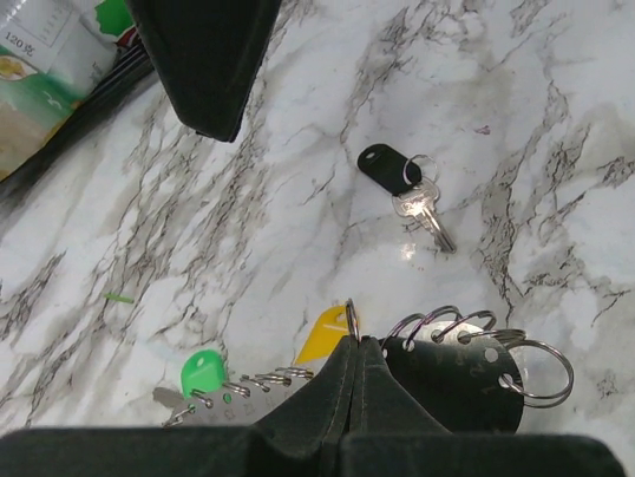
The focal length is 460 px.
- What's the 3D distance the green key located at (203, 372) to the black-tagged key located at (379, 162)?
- about 0.15 meters
